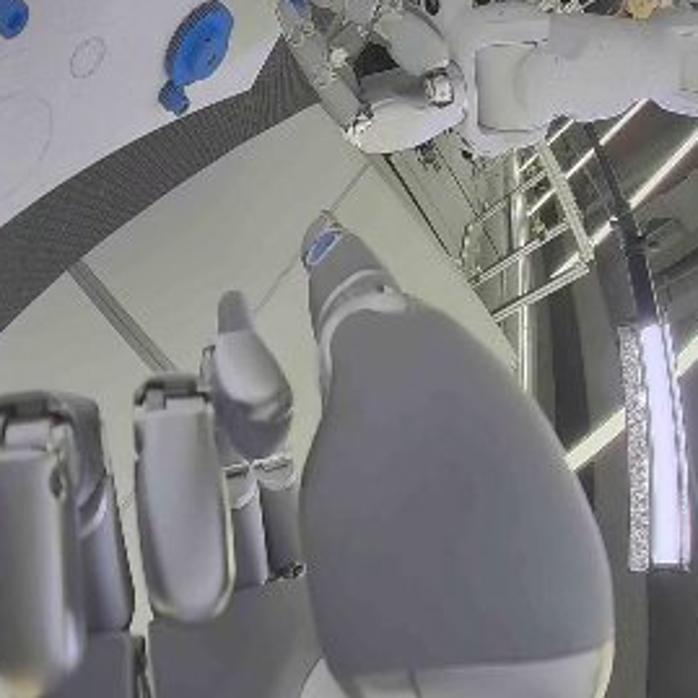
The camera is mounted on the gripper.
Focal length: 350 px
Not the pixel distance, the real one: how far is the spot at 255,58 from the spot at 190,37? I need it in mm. 147
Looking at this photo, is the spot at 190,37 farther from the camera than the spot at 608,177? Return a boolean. false
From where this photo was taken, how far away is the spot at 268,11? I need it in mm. 269
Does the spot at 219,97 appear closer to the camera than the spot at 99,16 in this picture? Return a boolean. false
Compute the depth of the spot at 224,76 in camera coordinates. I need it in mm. 302
